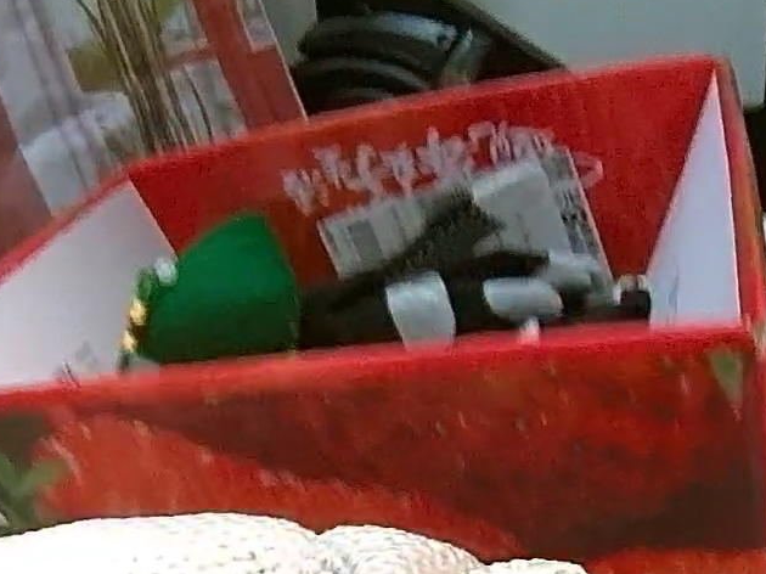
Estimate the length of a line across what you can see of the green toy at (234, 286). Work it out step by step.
Physical span ≈ 6.0 cm
Edge pixels: (136, 298), (297, 279)
Span in pixels = sqrt((297 - 136)^2 + (298 - 279)^2) = 162 px
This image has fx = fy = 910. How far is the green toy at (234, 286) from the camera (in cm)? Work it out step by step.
Distance = focal length * physical span / span in pixels = 910 * 6.0 / 162 = 33.7 cm
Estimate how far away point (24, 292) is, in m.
0.382
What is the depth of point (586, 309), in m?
0.342
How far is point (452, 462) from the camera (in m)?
0.207
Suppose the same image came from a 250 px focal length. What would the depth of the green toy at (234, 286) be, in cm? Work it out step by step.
Distance = focal length * physical span / span in pixels = 250 * 6.0 / 162 = 9.3 cm
